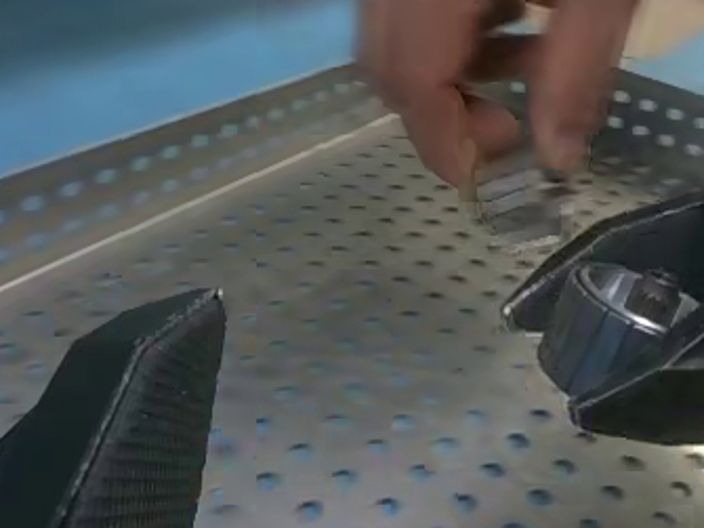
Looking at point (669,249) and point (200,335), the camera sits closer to point (200,335).
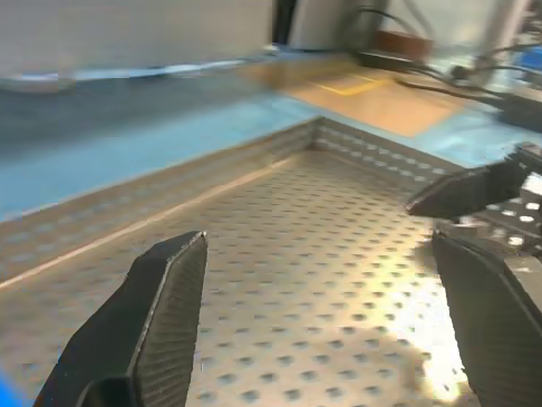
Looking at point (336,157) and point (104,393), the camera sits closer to point (104,393).
